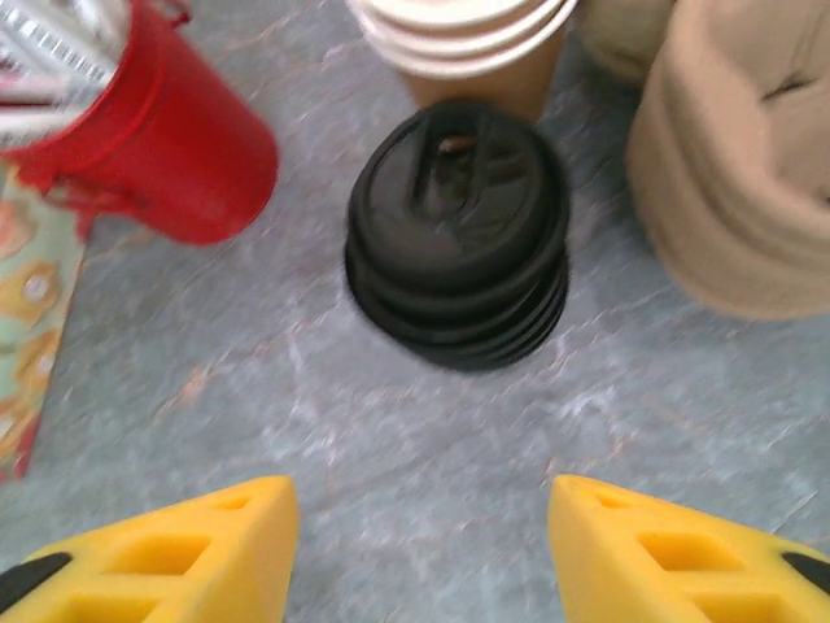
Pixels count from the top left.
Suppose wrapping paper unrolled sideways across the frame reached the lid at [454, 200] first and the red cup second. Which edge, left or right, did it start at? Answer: right
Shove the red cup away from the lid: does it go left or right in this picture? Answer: left
